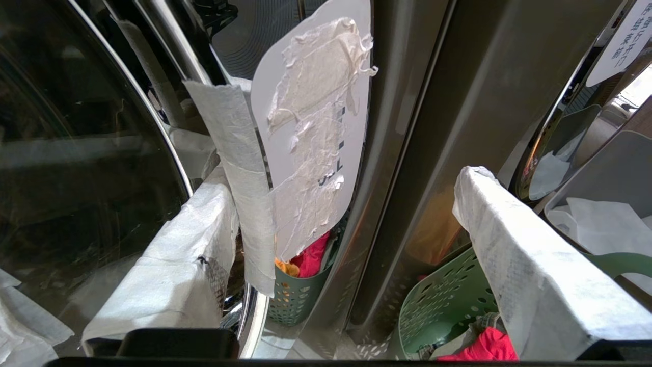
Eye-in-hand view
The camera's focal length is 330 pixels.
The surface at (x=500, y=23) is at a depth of 0.19 m.
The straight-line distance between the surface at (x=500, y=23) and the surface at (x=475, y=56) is 0.02 m.
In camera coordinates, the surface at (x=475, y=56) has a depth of 0.20 m.
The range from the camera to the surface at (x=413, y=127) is 0.24 m.
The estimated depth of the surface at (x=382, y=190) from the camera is 0.28 m.
